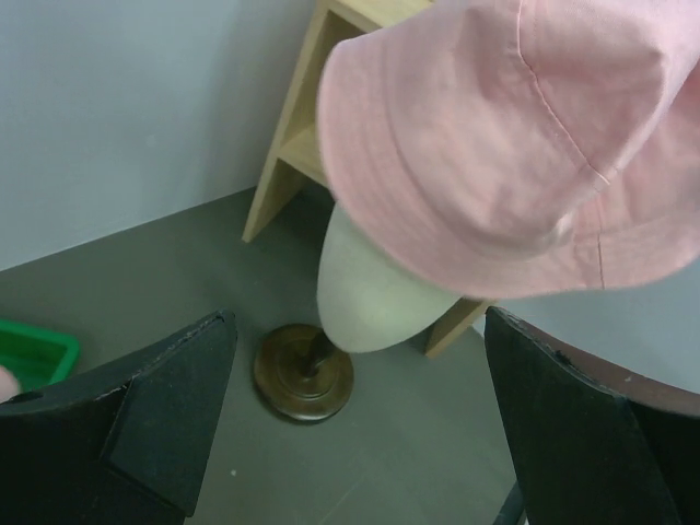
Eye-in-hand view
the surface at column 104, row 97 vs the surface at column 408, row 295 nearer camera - the surface at column 408, row 295
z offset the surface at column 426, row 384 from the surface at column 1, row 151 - 27.2 cm
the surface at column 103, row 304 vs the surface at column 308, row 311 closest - the surface at column 103, row 304
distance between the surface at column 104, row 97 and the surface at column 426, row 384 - 62.1 cm
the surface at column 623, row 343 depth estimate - 70.4 cm
